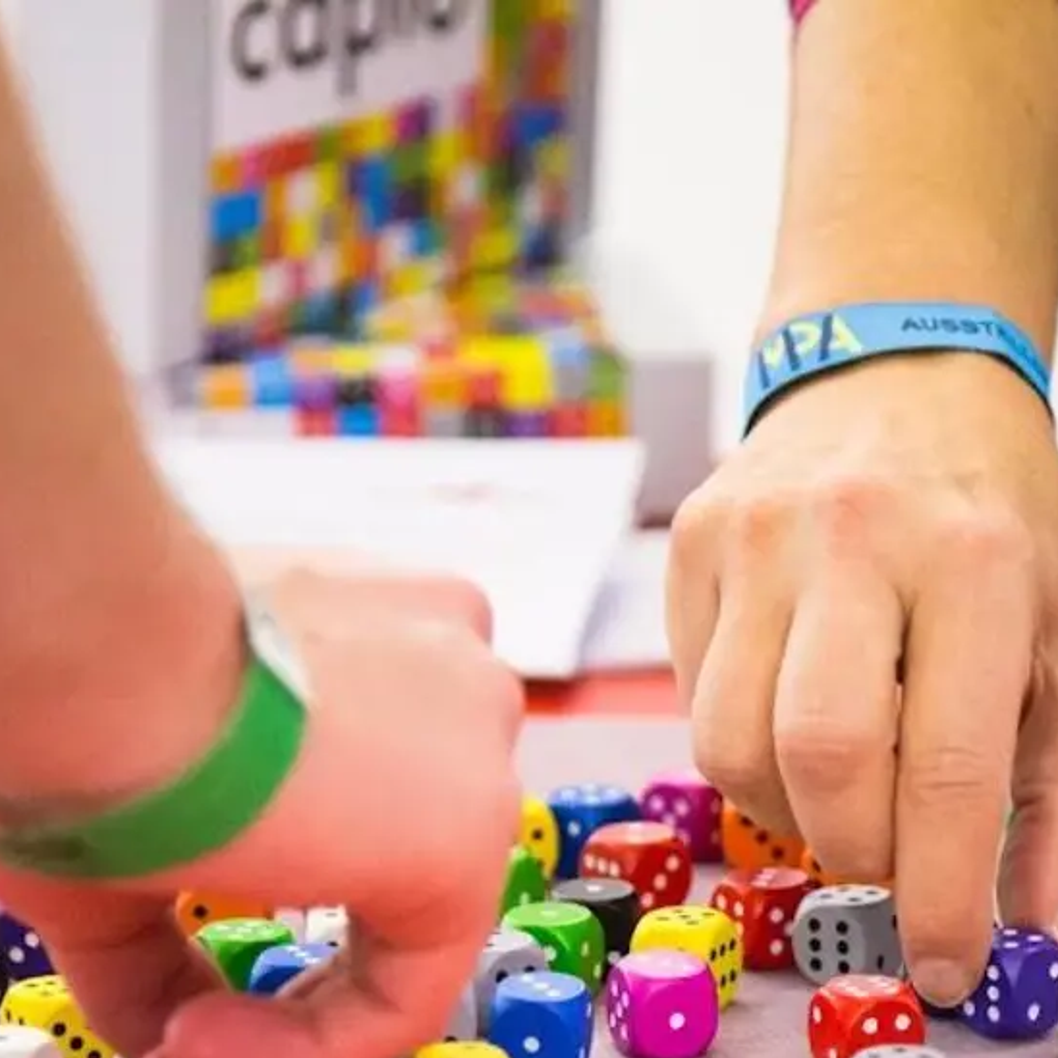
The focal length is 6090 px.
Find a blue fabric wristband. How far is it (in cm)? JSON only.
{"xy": [883, 338], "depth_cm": 129.8}
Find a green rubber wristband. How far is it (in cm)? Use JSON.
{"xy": [157, 811], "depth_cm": 95.6}
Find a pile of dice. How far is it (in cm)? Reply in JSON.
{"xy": [528, 977], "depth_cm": 113.7}
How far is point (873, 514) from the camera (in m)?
1.207
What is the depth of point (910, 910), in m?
1.168
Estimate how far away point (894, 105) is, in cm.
136.3
